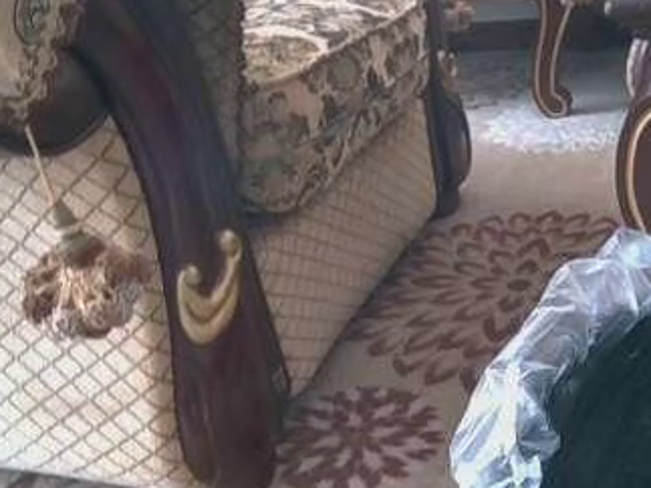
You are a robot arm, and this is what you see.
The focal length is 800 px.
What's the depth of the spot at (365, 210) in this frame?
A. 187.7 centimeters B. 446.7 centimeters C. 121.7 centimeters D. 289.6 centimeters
C. 121.7 centimeters
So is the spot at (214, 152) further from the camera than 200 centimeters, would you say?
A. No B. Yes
A. No
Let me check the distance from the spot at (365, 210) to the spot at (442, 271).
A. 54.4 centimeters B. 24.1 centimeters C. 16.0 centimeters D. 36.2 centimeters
B. 24.1 centimeters
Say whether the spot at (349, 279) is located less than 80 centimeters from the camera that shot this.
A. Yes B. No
B. No
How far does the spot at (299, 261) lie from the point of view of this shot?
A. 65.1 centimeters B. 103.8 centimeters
B. 103.8 centimeters
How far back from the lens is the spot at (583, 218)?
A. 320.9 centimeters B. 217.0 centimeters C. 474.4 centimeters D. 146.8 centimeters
D. 146.8 centimeters
